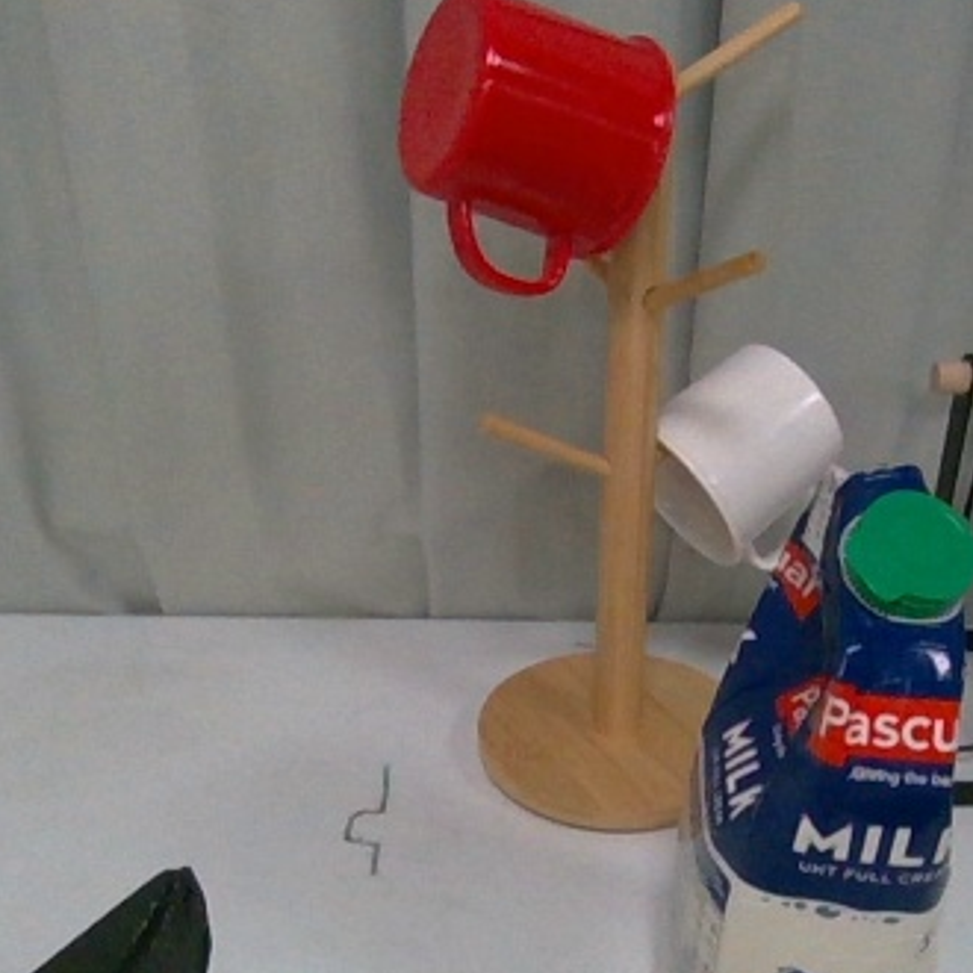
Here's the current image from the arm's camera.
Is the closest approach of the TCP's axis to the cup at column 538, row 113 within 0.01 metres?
no
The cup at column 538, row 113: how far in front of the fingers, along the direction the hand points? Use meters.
roughly 0.311 metres
